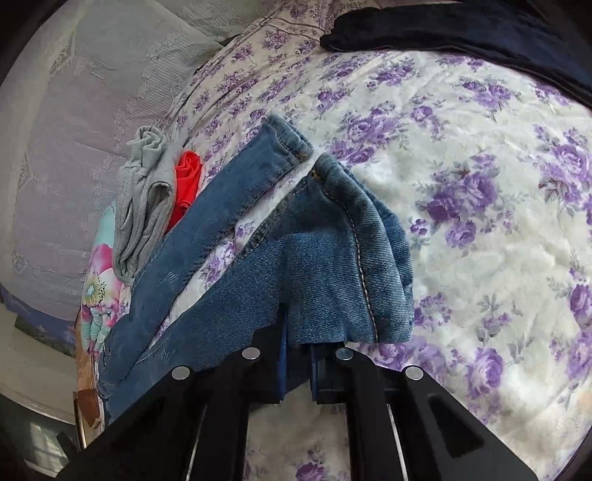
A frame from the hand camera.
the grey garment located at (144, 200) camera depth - 11.0 in
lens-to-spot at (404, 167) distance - 4.8 in
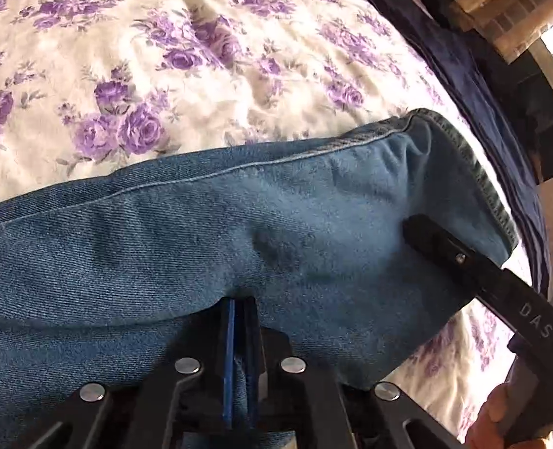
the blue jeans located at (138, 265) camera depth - 3.3 in
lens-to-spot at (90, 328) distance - 3.1 in
